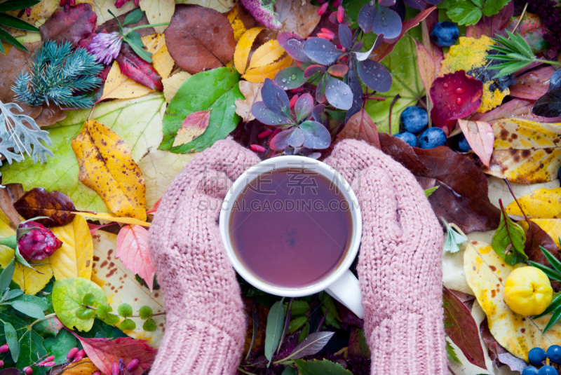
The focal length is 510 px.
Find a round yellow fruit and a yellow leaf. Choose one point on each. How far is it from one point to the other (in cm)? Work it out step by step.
Round yellow fruit: pixel (528, 291), depth ≈ 32.6 cm
Yellow leaf: pixel (125, 287), depth ≈ 35.3 cm
Difference in the image plane ≈ 26.7 cm
Depth difference = 35.3 - 32.6 = 2.7 cm
Distance = sqrt(difference in the image plane^2 + depth difference^2) = sqrt(26.7^2 + 2.7^2) = 26.8 cm
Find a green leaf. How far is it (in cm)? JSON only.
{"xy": [400, 85], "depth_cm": 35.8}
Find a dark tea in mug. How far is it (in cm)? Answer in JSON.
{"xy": [290, 228], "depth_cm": 32.2}
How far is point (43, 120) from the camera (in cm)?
35.1
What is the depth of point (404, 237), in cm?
31.4
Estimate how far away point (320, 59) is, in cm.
32.5
